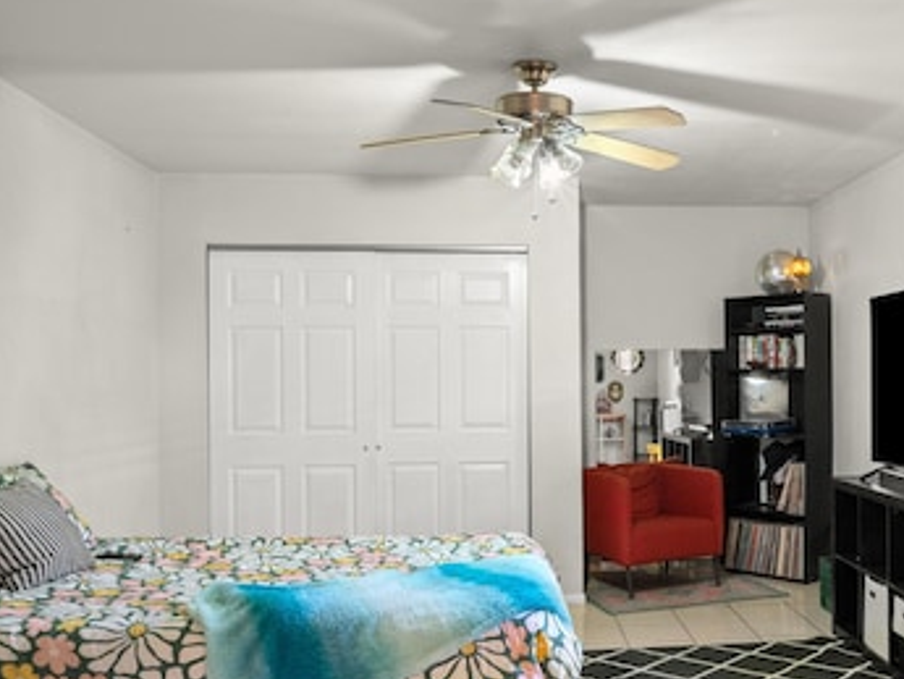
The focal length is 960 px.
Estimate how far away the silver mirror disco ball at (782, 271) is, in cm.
614.1
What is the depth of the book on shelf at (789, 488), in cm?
599.2
